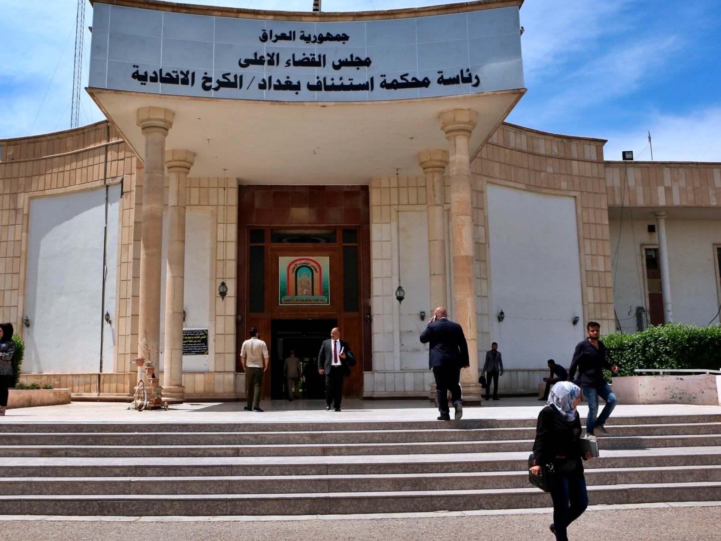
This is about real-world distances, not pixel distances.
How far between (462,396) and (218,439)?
195 inches

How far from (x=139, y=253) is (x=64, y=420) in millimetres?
8903

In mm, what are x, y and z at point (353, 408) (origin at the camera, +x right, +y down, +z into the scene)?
(-143, 2561, 14382)

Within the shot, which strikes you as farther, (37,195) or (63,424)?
(37,195)

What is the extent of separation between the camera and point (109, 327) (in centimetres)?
1883

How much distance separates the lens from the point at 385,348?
1835 centimetres

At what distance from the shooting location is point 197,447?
952cm

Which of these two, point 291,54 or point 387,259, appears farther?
point 387,259

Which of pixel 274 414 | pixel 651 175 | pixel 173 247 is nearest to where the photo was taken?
pixel 274 414

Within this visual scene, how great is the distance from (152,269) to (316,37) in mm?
5279

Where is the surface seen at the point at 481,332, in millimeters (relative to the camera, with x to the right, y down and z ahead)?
(2944, 1497, 19127)

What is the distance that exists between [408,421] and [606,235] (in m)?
13.8

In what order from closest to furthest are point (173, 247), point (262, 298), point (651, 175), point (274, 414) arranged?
point (274, 414)
point (173, 247)
point (262, 298)
point (651, 175)

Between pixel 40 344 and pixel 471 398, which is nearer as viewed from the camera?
pixel 471 398

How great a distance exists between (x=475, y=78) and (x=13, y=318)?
13587mm

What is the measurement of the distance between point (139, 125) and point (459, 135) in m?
6.09

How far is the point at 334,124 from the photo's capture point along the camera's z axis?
1514 centimetres

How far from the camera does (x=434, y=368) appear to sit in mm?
10804

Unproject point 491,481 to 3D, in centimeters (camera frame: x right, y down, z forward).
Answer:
(142, 230, 858)

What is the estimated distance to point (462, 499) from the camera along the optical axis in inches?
319

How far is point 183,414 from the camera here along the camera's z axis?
472 inches

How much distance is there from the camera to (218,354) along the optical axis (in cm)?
1798

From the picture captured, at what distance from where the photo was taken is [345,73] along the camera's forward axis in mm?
14158
